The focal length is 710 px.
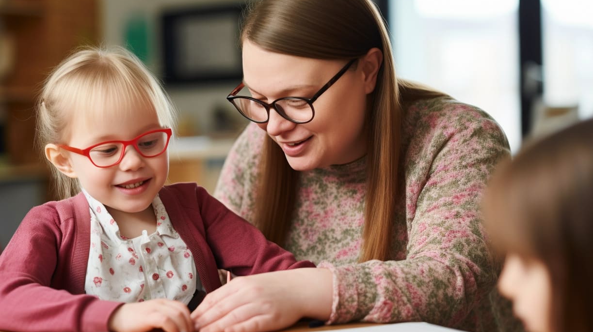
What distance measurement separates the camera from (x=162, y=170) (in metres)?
1.16

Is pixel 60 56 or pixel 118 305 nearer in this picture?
pixel 118 305

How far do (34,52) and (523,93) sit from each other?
3.19 metres

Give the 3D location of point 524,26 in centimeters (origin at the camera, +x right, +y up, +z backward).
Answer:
(141, 86, -447)

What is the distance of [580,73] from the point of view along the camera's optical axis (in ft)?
14.3

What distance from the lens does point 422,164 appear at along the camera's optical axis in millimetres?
1311

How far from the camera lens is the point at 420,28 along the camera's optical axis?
4.90m

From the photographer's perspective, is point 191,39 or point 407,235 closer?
point 407,235

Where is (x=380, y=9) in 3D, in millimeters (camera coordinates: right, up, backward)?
(601, 1116, -5117)

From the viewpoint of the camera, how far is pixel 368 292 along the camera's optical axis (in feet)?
3.21

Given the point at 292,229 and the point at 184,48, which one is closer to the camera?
the point at 292,229

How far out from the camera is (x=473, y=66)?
475 centimetres

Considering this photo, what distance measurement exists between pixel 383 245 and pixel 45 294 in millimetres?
622

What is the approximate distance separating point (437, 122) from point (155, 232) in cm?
56

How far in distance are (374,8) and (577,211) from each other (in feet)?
2.80

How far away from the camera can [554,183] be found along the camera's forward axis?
61 cm

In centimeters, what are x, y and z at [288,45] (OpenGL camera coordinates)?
(-1, 21, -124)

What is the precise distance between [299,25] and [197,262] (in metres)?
0.45

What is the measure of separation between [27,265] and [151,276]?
0.20 metres

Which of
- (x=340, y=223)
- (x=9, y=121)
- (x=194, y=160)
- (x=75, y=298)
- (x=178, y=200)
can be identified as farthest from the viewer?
(x=9, y=121)

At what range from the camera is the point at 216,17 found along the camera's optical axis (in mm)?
5312

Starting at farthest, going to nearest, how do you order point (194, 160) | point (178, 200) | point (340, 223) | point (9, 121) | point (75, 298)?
point (9, 121) > point (194, 160) > point (340, 223) > point (178, 200) > point (75, 298)

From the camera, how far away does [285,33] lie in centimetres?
125
